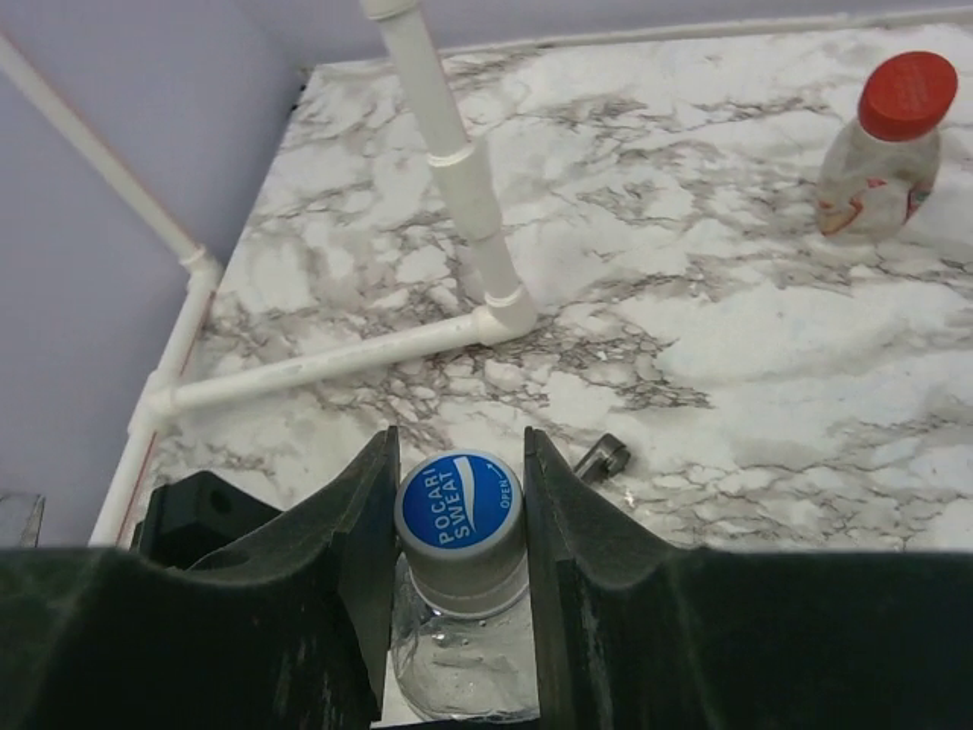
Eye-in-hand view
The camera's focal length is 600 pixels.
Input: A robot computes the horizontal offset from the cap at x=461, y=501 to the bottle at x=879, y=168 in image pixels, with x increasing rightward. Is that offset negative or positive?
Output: positive
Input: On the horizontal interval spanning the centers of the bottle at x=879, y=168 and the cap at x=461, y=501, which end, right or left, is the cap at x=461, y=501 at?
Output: left
